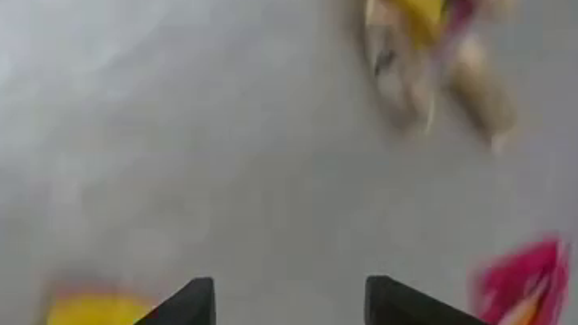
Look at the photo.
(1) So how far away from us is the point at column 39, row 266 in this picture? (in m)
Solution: 0.185 m
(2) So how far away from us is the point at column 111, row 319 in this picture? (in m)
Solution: 0.196 m
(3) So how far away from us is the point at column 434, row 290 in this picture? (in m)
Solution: 0.344 m
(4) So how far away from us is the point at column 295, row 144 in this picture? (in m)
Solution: 0.263 m
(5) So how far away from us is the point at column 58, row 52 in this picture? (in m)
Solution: 0.189 m
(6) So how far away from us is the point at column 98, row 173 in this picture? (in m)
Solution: 0.199 m
